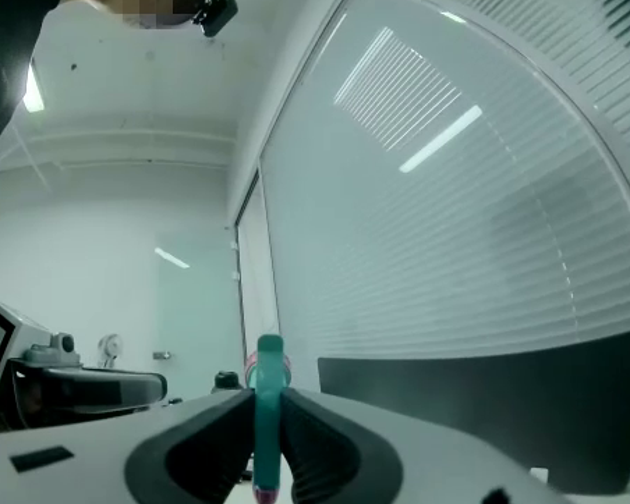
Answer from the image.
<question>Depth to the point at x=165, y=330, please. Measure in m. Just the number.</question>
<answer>1.47</answer>
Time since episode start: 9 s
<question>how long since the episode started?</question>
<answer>9 s</answer>
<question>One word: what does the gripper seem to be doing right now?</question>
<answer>Grasping</answer>
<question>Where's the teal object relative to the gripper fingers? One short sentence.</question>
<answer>It's between the two black gripper fingers.</answer>
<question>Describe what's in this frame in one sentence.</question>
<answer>A tilted wide-angle view of a pale room with a large glass partition and blinds, a partly visible person at the top left, and black gripper fingers around a slim teal object at the bottom.</answer>
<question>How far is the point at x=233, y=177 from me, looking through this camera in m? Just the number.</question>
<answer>2.09</answer>
